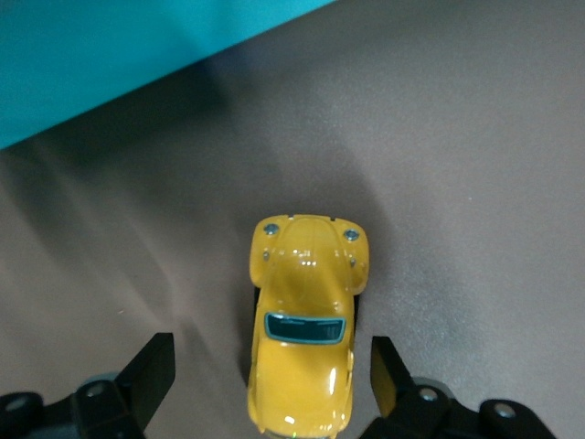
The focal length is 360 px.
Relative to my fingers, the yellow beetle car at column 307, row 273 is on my right.
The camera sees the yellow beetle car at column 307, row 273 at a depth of 13 centimetres.
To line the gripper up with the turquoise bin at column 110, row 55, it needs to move 5 centimetres left.
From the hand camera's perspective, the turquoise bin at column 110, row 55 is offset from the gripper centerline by 12 centimetres up.
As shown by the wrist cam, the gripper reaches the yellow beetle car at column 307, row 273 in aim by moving up.
